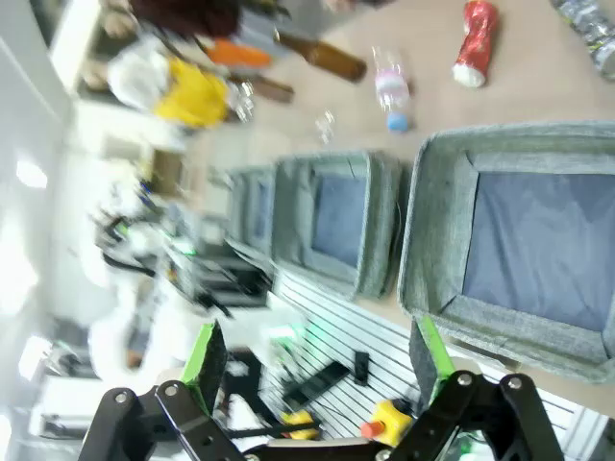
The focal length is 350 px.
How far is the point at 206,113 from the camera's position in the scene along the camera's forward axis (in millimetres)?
2404

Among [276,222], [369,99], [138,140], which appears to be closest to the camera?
[369,99]

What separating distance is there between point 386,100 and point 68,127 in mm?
5442

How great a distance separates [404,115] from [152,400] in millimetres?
561

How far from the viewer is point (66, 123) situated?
418.7cm

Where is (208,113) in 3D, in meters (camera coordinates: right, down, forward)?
(-0.742, -0.922, 2.410)

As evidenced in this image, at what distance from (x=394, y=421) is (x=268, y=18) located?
7.606 feet

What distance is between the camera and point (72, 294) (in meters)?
4.377

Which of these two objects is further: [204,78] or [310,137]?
[204,78]

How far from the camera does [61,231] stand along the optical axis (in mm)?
4297

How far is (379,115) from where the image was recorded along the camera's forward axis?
603mm

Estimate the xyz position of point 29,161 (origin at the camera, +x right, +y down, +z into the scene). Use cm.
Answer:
(-328.3, -89.6, 310.1)

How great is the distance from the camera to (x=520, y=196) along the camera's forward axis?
357mm

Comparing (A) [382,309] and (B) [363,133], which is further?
(B) [363,133]

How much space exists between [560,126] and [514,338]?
0.756 feet

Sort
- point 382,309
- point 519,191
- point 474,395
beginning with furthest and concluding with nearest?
point 382,309 → point 519,191 → point 474,395

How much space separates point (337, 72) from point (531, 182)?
0.446 meters

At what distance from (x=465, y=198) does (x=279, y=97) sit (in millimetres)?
663

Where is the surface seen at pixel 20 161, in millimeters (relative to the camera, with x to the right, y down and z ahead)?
(-3172, -840, 2845)

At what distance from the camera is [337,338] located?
87.7 cm

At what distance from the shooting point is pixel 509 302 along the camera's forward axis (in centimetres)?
35.6

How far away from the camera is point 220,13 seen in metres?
1.664

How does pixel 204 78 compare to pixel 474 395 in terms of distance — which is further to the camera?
pixel 204 78
